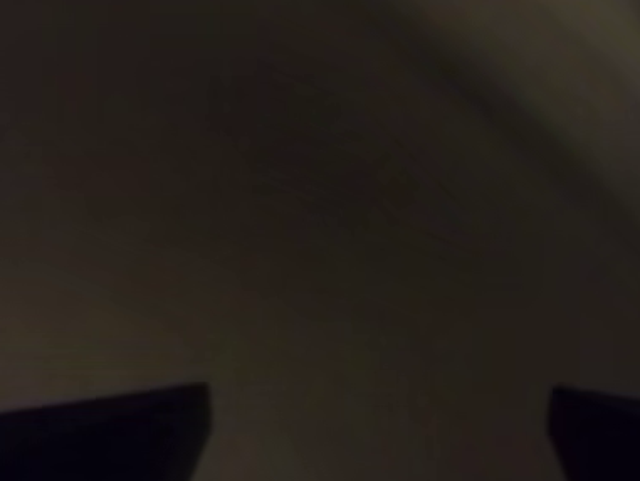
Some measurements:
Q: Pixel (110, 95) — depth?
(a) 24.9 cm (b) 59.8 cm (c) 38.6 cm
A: (a) 24.9 cm
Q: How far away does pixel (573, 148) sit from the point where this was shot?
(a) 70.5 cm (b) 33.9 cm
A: (b) 33.9 cm
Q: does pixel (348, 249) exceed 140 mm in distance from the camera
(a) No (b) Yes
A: (b) Yes
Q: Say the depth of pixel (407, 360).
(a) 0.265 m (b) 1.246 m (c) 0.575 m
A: (a) 0.265 m
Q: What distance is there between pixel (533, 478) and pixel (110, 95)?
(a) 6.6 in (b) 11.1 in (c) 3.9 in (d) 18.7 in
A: (b) 11.1 in
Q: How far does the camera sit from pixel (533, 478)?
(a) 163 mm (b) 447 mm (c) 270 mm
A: (c) 270 mm
